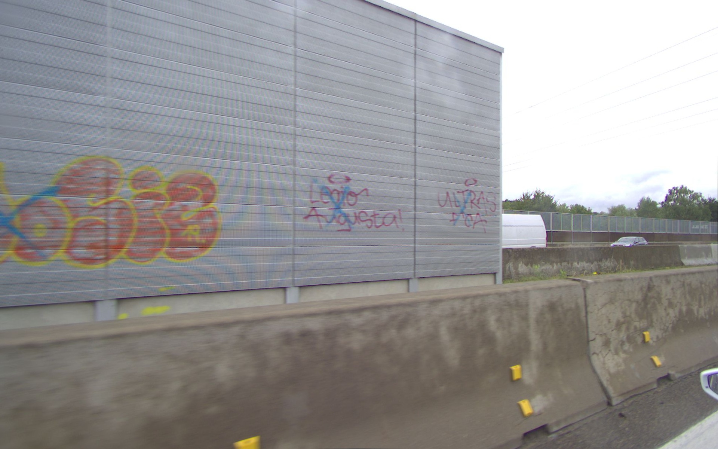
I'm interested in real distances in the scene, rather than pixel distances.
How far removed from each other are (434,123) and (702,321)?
4.40 metres

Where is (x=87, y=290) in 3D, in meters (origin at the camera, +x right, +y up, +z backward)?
(-2.73, -0.61, -3.67)

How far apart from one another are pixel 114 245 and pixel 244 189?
1.44 meters

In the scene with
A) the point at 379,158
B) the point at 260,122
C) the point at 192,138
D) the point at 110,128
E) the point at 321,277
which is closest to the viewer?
the point at 110,128

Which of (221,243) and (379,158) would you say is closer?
(221,243)

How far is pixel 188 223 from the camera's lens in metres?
4.12

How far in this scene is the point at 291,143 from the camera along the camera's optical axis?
4764 mm

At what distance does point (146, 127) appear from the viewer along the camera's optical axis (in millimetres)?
3932

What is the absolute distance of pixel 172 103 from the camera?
405 cm

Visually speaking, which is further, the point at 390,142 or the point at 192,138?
the point at 390,142

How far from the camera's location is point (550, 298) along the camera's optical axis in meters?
3.04

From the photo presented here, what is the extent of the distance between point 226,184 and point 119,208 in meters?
1.09

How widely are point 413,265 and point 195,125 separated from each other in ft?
11.8

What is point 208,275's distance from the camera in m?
4.24

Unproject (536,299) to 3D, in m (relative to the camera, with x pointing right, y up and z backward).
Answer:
(1.40, -0.56, -2.96)

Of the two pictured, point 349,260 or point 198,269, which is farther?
point 349,260

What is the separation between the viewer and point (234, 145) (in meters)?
4.37

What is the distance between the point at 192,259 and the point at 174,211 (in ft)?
1.80

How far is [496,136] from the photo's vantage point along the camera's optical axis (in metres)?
6.77

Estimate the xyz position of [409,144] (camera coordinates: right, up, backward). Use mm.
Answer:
(742, 1233, -5734)

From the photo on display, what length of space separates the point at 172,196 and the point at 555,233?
899 inches

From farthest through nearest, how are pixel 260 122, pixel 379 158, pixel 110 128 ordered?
pixel 379 158, pixel 260 122, pixel 110 128

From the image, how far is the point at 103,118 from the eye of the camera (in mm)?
3762
